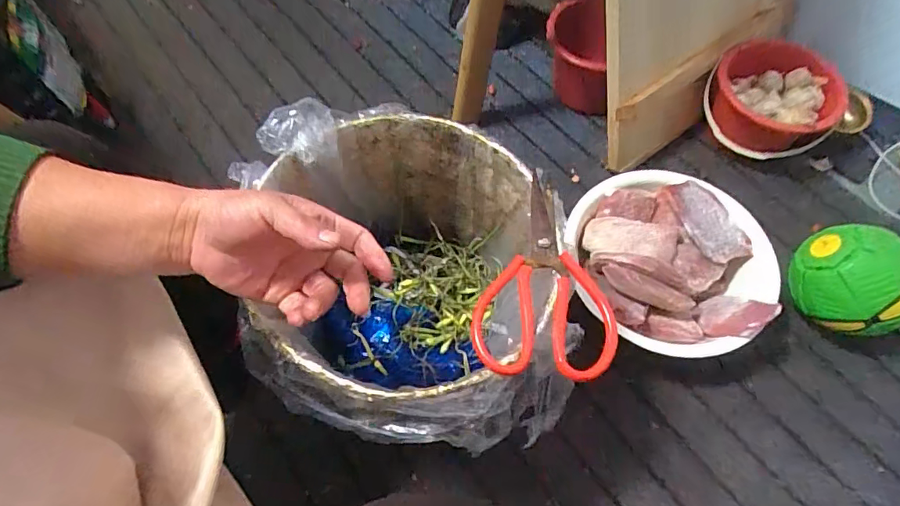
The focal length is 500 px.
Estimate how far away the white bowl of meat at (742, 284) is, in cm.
74.7
